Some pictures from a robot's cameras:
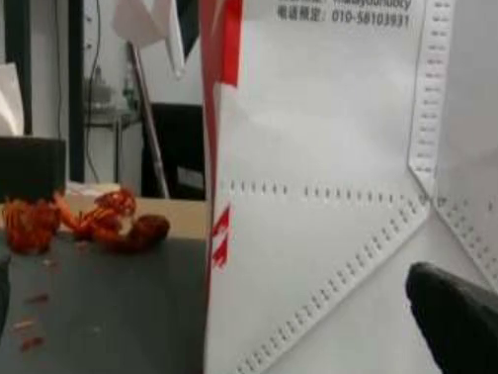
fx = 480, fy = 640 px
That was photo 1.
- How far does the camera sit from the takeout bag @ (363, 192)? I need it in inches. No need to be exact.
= 9
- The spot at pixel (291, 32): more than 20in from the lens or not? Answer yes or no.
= no
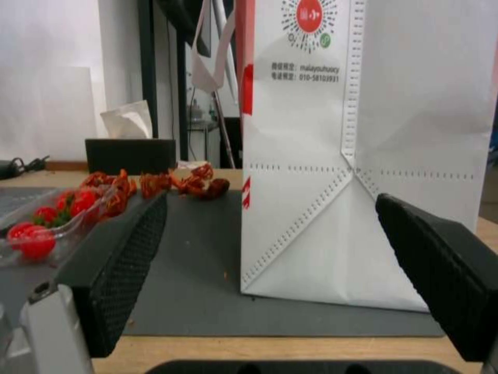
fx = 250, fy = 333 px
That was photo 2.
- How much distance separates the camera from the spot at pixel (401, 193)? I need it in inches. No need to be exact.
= 9
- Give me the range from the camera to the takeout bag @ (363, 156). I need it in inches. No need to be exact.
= 9
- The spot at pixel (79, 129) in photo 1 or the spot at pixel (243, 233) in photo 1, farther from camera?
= spot at pixel (79, 129) in photo 1
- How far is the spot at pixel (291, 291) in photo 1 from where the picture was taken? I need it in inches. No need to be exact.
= 9
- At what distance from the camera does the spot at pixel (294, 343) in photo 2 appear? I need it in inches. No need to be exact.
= 8
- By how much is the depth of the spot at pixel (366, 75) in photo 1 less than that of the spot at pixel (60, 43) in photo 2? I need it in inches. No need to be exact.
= 21
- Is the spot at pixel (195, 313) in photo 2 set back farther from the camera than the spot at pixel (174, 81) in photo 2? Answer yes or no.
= no
